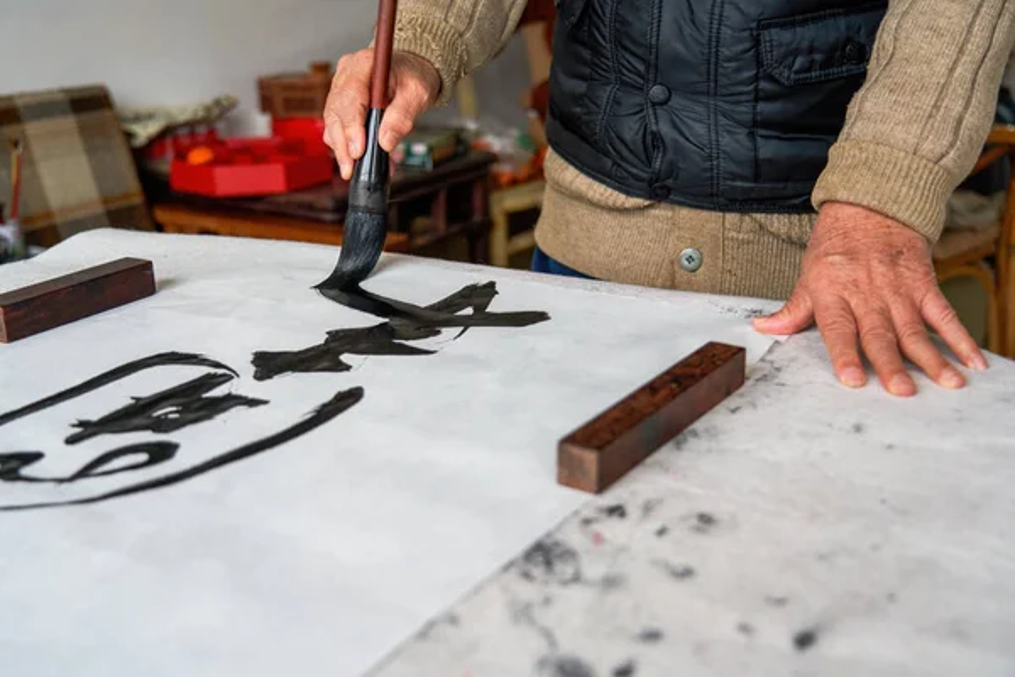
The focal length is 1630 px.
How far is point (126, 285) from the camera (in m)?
1.459
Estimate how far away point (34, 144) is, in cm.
247.1
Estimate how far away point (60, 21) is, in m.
2.588
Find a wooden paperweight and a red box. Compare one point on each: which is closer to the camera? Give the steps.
Wooden paperweight: at (648, 418), depth ≈ 113.2 cm
Red box: at (251, 168), depth ≈ 257.2 cm
Comparison: 113.2 < 257.2
Closer: wooden paperweight
